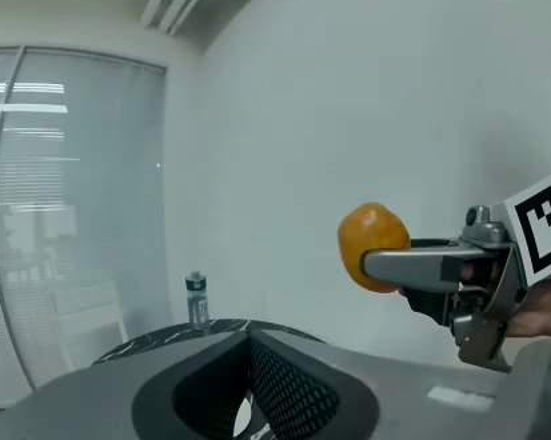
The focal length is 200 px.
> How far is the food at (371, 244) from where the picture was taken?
About 6.5 in
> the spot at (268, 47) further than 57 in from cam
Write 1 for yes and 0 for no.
0
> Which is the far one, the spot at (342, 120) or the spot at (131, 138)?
The spot at (131, 138)
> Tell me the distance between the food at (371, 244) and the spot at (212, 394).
About 6.1 in
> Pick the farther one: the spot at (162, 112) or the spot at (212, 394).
The spot at (162, 112)
